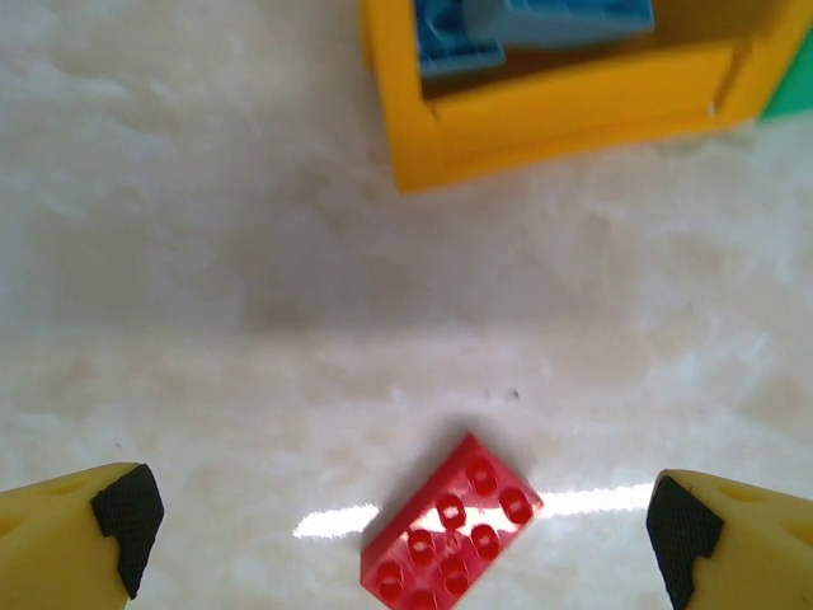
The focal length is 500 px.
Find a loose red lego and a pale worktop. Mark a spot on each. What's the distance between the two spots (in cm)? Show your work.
Loose red lego: at (450, 542), depth ≈ 17.3 cm
Pale worktop: at (189, 281), depth ≈ 18.4 cm
Offset across the image ≈ 13.2 cm
Depth offset = 18.4 − 17.3 = 1.1 cm
Total distance = √(offset across the image² + depth offset²) = √(13.2² + 1.1²) = 13.2 cm
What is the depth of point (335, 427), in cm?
18.8
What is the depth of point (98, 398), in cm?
18.3
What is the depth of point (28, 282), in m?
0.181
